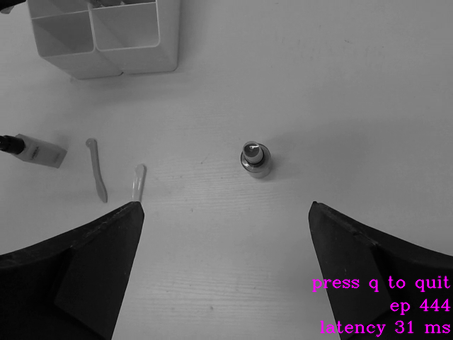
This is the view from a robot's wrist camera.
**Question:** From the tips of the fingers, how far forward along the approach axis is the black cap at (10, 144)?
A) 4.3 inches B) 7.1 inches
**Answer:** B)

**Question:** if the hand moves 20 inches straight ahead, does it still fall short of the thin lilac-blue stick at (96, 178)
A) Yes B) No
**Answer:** B)

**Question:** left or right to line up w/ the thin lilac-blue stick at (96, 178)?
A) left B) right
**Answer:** A)

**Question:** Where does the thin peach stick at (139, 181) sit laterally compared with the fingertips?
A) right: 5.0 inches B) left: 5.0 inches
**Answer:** B)

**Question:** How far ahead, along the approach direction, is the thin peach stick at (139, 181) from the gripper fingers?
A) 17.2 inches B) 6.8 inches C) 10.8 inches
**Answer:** B)

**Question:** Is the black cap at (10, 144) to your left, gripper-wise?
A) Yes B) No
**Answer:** A)

